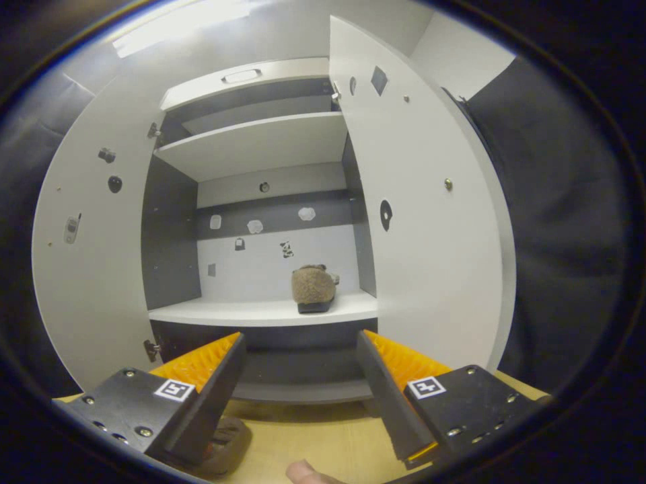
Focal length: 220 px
camera to the point at column 313, row 312 distance pls
Use inches.
Relative to the camera, the point at column 313, row 312 sits at a depth of 14.4 in.
How far is the point at column 265, row 280 from the point at column 307, row 189 (inches)?
The point at column 307, row 189 lies at a distance from the point at column 265, row 280 of about 13.6 in.
Where along the depth axis is the point at column 208, row 124, counting from the camera (inches)?
The distance from the camera to the point at column 208, row 124 is 20.6 in.
What's the 3D distance the point at column 208, row 124 to the point at column 145, row 181 (inches)?
Between the point at column 208, row 124 and the point at column 145, row 181, the distance is 12.4 in.
I want to know how far the point at column 307, row 189 is from the camera. Use inches.
The distance from the camera to the point at column 307, row 189 comes out to 25.9 in.
How long would a straight line from the point at column 313, row 312 to the point at column 185, row 337 be (inches)?
The actual distance between the point at column 313, row 312 and the point at column 185, row 337 is close to 15.6 in.
The point at column 185, row 337 closer than 9 in to the lens? Write 1 for yes and 0 for no.
0
